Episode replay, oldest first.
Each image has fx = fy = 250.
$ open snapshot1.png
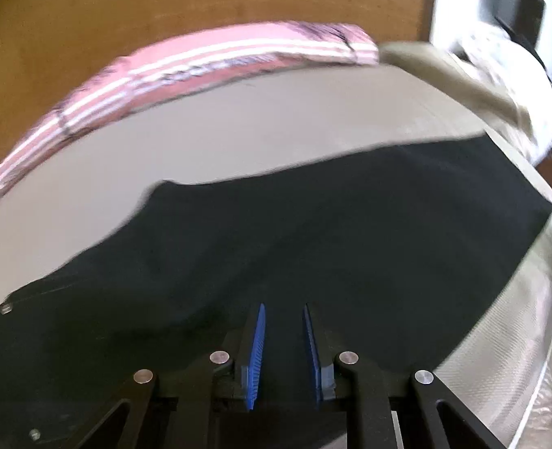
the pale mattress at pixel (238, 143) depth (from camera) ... 11 inches.
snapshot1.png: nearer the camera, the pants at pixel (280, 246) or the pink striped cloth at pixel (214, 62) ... The pants.
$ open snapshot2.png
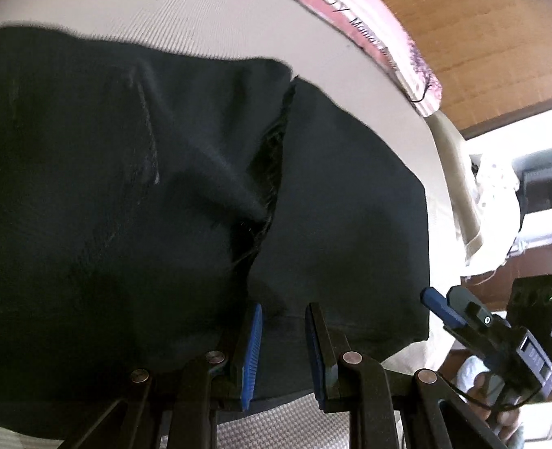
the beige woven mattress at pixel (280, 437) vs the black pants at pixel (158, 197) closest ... The black pants.
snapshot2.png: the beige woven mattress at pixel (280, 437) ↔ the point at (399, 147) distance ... 16 inches.
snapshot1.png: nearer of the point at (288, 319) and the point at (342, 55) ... The point at (288, 319).
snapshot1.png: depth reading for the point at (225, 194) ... 9 inches.
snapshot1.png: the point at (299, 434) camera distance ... 4 inches.
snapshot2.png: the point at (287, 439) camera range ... 5 inches.
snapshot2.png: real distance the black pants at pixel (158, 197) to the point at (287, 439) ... 7 inches.
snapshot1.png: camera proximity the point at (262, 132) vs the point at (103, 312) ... The point at (103, 312).
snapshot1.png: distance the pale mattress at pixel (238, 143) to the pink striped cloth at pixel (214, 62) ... 8 inches.
